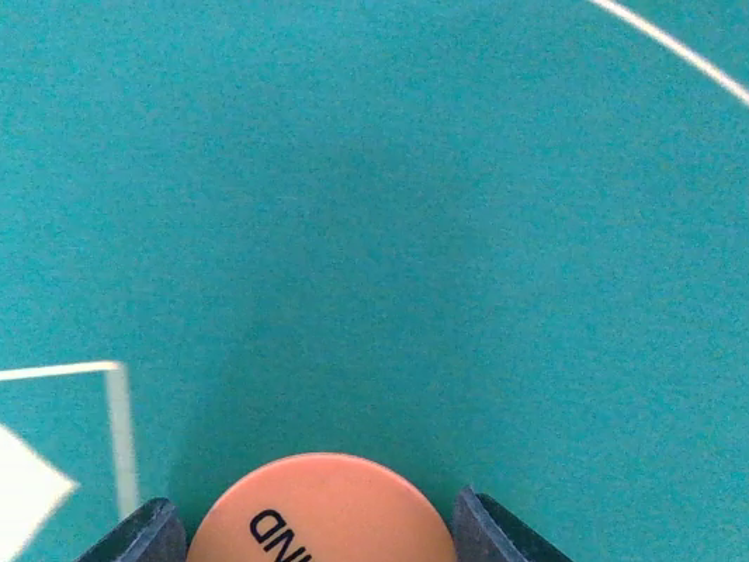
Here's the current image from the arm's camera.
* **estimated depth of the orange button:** 89 mm
